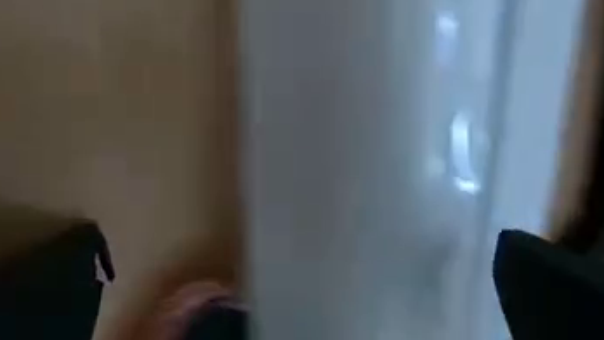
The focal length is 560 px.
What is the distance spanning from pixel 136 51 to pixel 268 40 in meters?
0.025

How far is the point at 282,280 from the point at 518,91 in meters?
0.068

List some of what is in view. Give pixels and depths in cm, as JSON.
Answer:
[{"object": "white box", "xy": [394, 104], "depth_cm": 10.2}]

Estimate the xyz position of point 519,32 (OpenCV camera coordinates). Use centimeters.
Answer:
(4.6, -3.0, 12.6)

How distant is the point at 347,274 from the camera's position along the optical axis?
0.112 metres

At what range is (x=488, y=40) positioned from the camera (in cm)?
11.8

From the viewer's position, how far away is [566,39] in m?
0.145

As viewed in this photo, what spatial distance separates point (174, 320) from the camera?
0.401ft

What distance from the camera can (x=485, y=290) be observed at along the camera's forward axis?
0.494 feet

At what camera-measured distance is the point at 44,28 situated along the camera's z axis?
86 millimetres

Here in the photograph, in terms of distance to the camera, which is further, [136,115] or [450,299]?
[450,299]

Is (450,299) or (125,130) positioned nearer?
(125,130)

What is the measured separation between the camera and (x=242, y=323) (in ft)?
0.430

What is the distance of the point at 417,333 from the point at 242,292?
0.040 m

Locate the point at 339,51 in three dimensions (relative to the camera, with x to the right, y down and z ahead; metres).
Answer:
(0.006, -0.021, 0.100)

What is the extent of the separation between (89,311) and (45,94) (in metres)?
0.038

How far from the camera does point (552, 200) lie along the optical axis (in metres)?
0.317
